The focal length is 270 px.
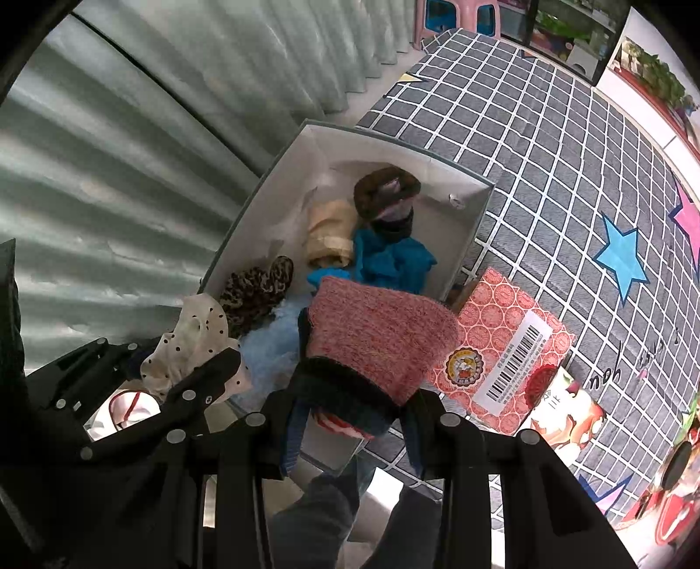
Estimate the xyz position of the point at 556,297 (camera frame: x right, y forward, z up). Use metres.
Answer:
(0.241, 0.253, 0.001)

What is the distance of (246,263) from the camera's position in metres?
0.28

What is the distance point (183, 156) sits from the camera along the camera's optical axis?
55.4 cm

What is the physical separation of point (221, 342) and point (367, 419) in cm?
10.3

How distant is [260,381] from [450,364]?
157 mm

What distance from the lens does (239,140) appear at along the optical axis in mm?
646

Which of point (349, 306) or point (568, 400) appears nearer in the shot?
point (349, 306)

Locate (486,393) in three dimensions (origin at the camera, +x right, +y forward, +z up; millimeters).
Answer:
(74, 130, -53)

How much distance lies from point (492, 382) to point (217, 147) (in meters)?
0.81

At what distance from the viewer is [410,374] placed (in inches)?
3.42

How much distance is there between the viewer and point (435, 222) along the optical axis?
0.29 meters

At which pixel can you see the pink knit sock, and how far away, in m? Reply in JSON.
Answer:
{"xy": [376, 333], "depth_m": 0.090}

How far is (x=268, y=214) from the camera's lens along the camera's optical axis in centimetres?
27.0

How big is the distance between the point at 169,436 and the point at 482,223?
329 mm

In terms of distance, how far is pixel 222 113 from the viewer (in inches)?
21.14

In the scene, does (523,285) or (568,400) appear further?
(523,285)

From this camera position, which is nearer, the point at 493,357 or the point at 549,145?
the point at 493,357

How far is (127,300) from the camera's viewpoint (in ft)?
2.00
